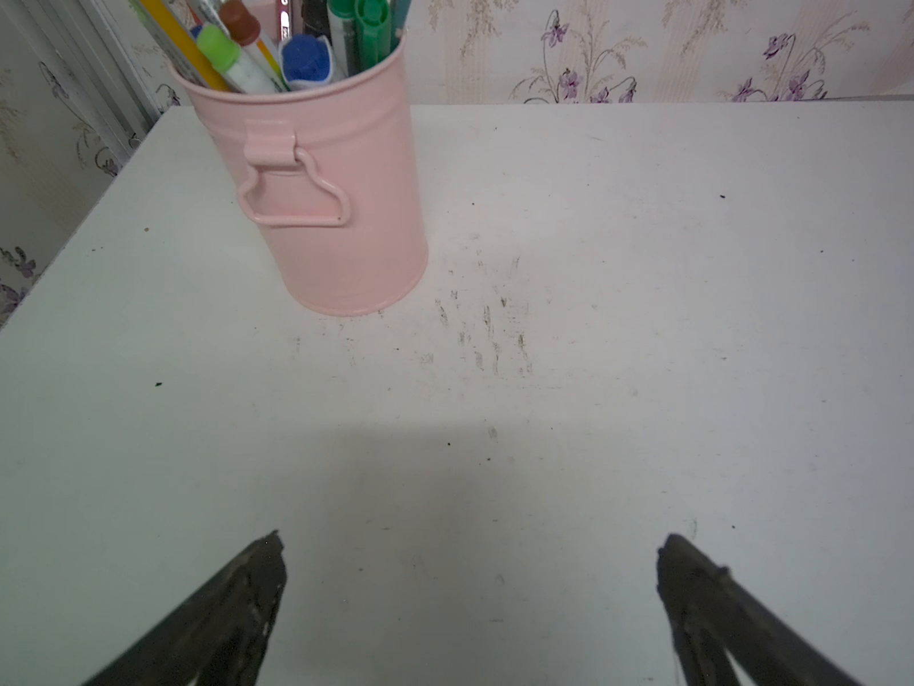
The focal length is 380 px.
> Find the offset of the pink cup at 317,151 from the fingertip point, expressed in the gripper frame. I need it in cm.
I'd say 5.9 cm to the left, 8.1 cm up and 10.3 cm forward.
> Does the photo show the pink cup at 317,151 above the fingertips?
Yes.
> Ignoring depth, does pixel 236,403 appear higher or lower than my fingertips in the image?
In the image, pixel 236,403 appears higher than the fingertips.
